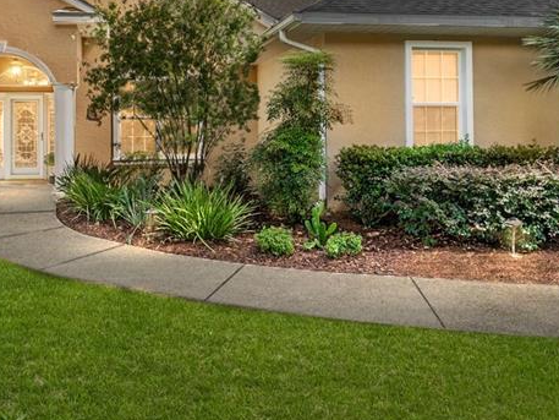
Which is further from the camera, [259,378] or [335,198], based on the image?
[335,198]

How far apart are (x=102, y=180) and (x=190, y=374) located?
673 cm

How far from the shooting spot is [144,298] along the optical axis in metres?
5.45

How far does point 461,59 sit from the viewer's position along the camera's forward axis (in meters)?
10.4

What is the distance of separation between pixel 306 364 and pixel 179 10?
6410 mm

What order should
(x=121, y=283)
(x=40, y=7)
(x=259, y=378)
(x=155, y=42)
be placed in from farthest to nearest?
(x=40, y=7) → (x=155, y=42) → (x=121, y=283) → (x=259, y=378)

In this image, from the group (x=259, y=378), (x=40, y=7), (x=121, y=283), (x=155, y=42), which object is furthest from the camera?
(x=40, y=7)

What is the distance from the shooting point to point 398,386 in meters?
4.00

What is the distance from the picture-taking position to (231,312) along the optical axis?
5204 mm

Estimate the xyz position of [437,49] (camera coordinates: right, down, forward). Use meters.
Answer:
(2.73, -2.89, 10.20)

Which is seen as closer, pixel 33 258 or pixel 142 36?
pixel 33 258

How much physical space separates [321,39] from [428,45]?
6.23ft

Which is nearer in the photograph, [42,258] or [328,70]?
[42,258]

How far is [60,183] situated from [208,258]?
15.2 ft

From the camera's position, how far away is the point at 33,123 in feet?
43.8

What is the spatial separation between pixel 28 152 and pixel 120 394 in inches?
456

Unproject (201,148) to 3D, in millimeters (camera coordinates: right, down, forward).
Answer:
(-1413, -1097, 9731)

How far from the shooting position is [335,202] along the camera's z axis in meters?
10.2

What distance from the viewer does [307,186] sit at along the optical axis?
864 centimetres

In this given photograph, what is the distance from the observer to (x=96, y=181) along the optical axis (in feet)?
31.8

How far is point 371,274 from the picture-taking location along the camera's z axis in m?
6.72

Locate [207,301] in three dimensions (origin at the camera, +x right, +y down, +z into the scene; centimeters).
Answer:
(-72, 85, 545)

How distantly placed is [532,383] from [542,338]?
3.11 feet
